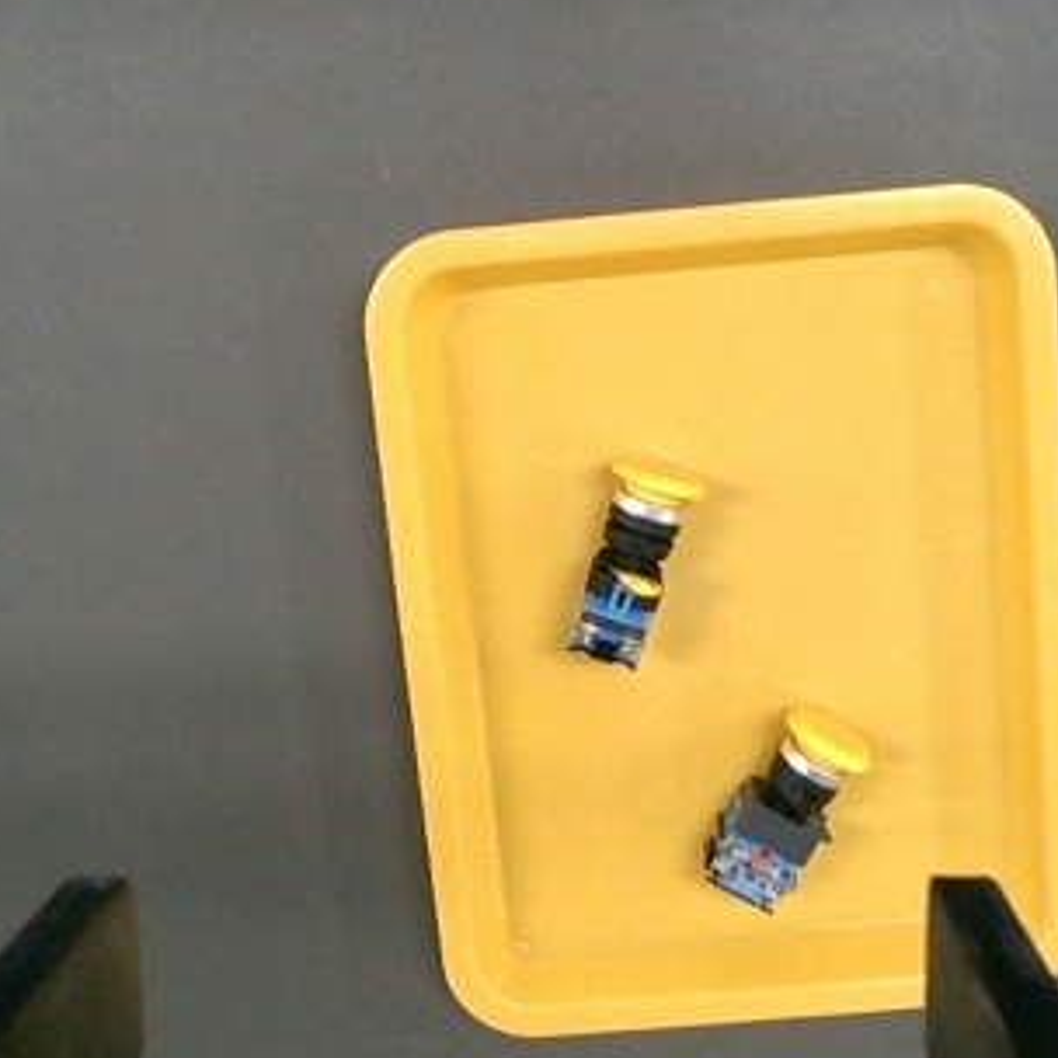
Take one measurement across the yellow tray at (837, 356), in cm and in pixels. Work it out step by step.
Physical span ≈ 33.3 cm
Opposite edges: (702, 211), (771, 1019)
Span in the image = √((771 − 702)² + (1019 − 211)²) = 811 px
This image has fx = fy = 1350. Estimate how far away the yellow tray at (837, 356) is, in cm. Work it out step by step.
Depth = focal length × physical span ÷ span in the image = 1350 × 33.3 ÷ 811 = 55.4 cm
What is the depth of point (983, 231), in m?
0.518
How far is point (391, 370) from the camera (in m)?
0.525
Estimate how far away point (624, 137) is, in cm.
53.7
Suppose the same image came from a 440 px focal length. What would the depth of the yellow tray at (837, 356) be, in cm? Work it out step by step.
Depth = focal length × physical span ÷ span in the image = 440 × 33.3 ÷ 811 = 18.1 cm
